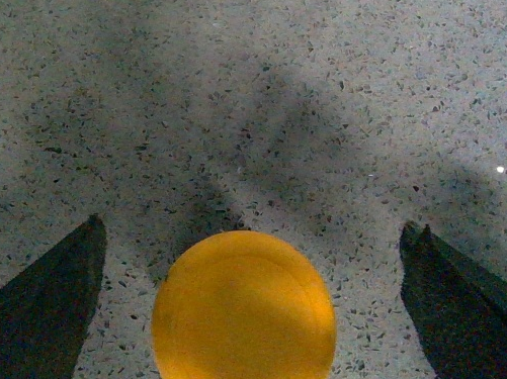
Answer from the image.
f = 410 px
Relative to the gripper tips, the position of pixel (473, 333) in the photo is lower.
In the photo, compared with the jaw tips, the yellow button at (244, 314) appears lower.
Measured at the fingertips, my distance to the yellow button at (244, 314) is 25 millimeters.
